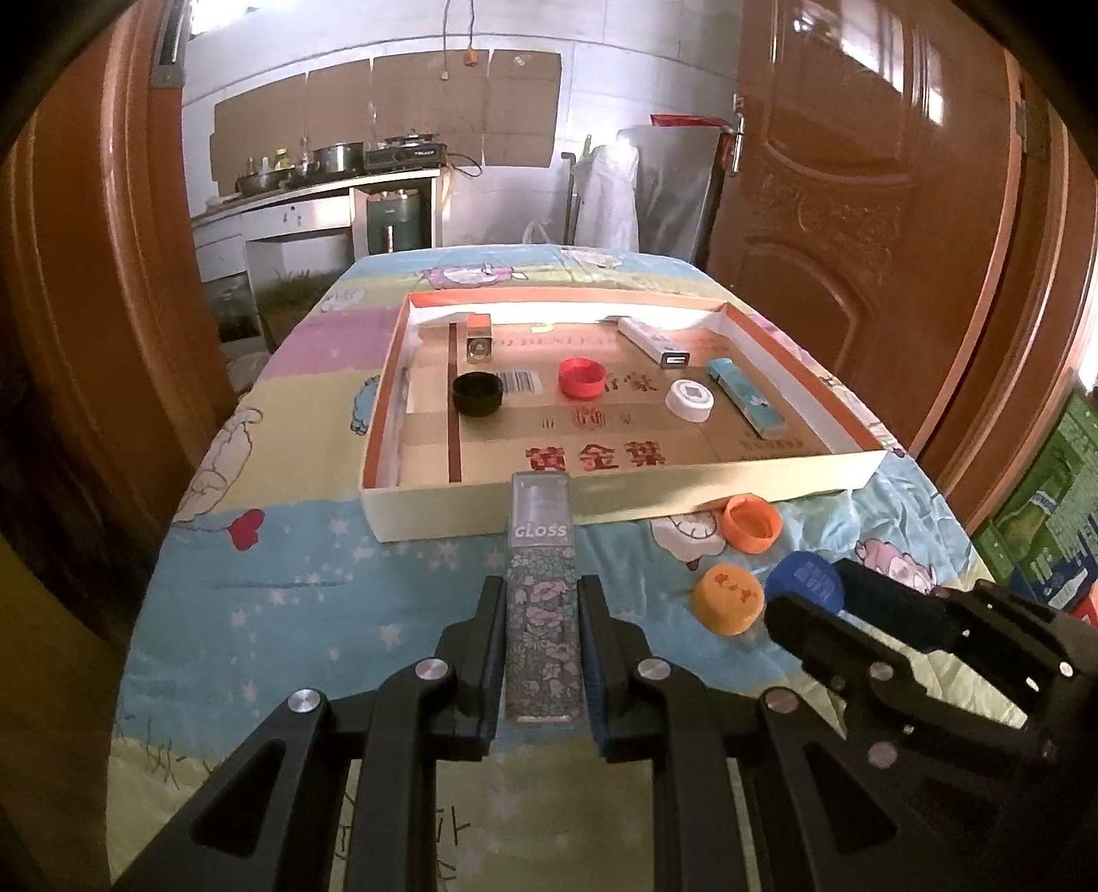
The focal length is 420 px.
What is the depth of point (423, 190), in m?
1.336
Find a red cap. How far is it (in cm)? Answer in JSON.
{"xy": [582, 378], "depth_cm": 26.1}
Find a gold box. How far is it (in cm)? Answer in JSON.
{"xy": [479, 338], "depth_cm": 26.9}
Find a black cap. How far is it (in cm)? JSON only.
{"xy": [477, 393], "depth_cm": 23.8}
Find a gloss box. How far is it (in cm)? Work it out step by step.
Location: (541, 591)
Endpoints: (508, 598), (576, 598)
Size in the image = 576 - 508 = 68 px
Real size ≈ 1.9 cm
Depth = focal length × real size / size in the image = 420 × 1.9 / 68 = 11.7 cm
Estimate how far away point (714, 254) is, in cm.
101.5
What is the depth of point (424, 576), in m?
0.165
